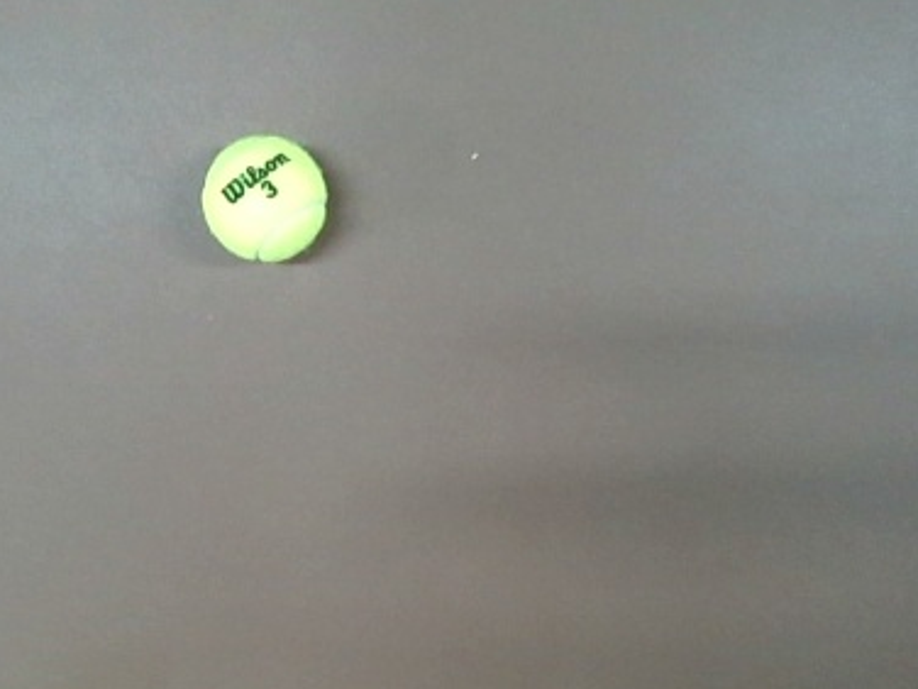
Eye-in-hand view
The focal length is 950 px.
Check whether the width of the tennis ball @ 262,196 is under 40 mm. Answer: no
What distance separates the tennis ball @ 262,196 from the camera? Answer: 499 mm or so.
